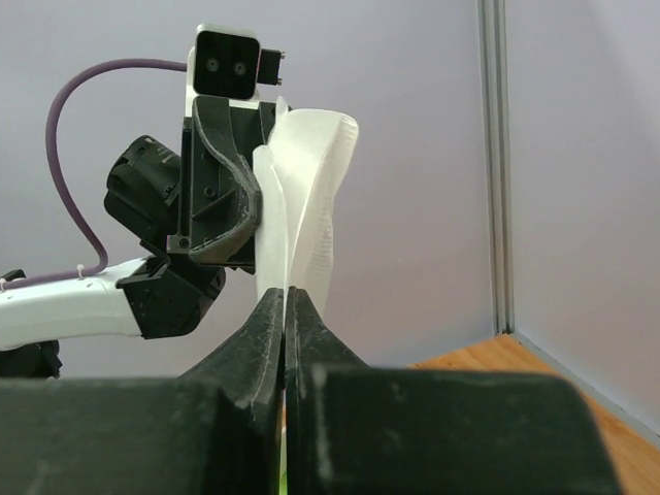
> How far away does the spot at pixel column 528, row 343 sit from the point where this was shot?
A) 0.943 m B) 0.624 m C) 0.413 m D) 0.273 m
A)
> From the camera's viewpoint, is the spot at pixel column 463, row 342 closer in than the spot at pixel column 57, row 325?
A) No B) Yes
A)
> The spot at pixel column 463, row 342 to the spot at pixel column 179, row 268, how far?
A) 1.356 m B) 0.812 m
B)
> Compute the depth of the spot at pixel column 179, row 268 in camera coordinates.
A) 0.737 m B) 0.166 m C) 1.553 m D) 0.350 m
D)
